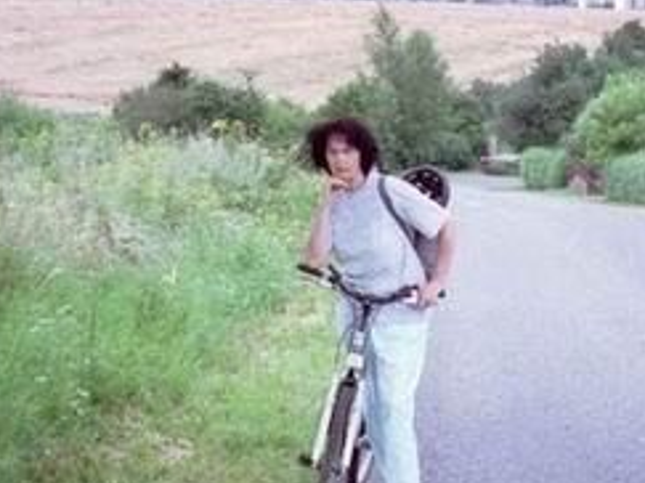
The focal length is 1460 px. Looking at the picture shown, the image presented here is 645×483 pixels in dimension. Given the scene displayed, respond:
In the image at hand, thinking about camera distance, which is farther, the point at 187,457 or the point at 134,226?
the point at 134,226

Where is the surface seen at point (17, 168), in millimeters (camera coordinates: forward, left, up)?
(15582, 3153, 771)

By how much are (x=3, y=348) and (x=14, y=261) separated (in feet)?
7.00

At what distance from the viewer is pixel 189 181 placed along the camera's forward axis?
19.4 metres

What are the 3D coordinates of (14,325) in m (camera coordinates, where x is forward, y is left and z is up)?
(9.21, 1.86, -0.50)

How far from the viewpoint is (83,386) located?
8.84 metres

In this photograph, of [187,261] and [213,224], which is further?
[213,224]

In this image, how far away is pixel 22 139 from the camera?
21.1 metres

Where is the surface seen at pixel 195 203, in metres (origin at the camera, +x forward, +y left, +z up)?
(17.74, 1.51, 0.47)

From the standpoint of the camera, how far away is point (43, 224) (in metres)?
11.9

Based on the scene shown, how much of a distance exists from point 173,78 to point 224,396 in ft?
141

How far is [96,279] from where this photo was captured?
37.1ft

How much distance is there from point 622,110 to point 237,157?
44.8 metres

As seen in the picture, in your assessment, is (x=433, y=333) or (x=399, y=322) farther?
(x=433, y=333)

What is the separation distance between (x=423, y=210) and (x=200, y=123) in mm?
40017

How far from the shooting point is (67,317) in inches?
384

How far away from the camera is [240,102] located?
5026 cm

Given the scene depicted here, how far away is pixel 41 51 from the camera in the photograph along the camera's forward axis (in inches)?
1727

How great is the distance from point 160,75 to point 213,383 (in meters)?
43.5

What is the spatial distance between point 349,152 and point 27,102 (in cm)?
3211

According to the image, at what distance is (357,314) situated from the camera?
7278 mm

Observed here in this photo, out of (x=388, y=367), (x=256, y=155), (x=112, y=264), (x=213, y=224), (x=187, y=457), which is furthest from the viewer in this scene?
(x=256, y=155)

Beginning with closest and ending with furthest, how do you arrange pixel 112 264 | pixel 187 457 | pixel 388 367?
pixel 388 367 < pixel 187 457 < pixel 112 264
